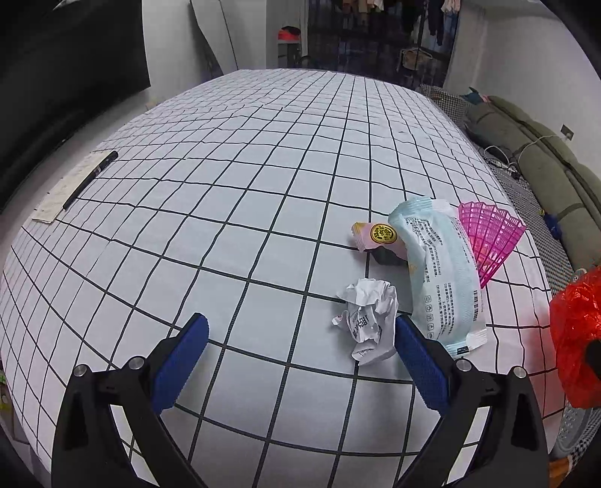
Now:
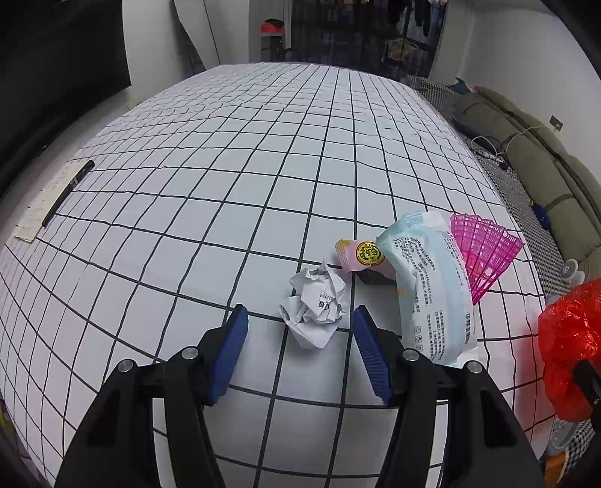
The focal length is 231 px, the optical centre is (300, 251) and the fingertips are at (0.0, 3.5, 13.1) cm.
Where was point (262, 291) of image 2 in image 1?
[282, 266]
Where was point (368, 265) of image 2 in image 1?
[382, 243]
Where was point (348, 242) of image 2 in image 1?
[363, 224]
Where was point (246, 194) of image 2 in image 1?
[268, 183]
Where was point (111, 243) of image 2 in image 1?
[135, 223]
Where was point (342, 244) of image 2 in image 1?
[357, 226]
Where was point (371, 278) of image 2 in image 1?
[384, 259]
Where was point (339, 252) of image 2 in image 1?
[354, 233]
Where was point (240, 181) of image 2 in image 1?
[262, 173]
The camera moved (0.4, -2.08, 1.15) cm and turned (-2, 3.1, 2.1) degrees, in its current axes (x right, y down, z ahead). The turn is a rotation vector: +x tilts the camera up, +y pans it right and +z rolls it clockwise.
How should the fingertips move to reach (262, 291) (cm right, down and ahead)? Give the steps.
In image 1: (282, 266)
Lens distortion: small
Corrected for the turn = (282, 266) rotated by (2, -3.1, -2.1) degrees = (270, 259)
Shift in y = 259 - 291 = -32 px
Pixels from centre = 259 - 251 = 8 px
Depth = (focal length · move down - pixels from centre · move ahead) / shift = (231 · (-2.08) - 8 · 1.15) / (-32) = (-480.48 - 9.2) / (-32) = -489.68 / (-32) = 15.3 cm
Right of the camera = (x - centre x) · depth / focal length = (262 - 300) · 15.3 / 231 = -2.5 cm
Down from the camera = (y - centre y) · depth / focal length = (291 - 251) · 15.3 / 231 = 2.6 cm
Offset = (right, down, depth) - fingertips = (-2.5, 2.6, 15.3) - (0.0, 3.5, 13.1) = (-2.5, -0.9, 2.2) cm
Between the fingers? no
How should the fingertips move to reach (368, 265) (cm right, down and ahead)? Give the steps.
In image 1: (382, 243)
Lens distortion: small
Corrected for the turn = (382, 243) rotated by (2, -3.1, -2.1) degrees = (368, 232)
Shift in y = 232 - 265 = -33 px
Pixels from centre = 232 - 251 = -19 px
Depth = (focal length · move down - pixels from centre · move ahead) / shift = (231 · (-2.08) - (-19) · 1.15) / (-33) = (-480.48 - (-21.85)) / (-33) = -458.63 / (-33) = 13.9 cm
Right of the camera = (x - centre x) · depth / focal length = (368 - 300) · 13.9 / 231 = 4.1 cm
Down from the camera = (y - centre y) · depth / focal length = (265 - 251) · 13.9 / 231 = 0.8 cm
Offset = (right, down, depth) - fingertips = (4.1, 0.8, 13.9) - (0.0, 3.5, 13.1) = (4.1, -2.7, 0.8) cm
Between the fingers? no
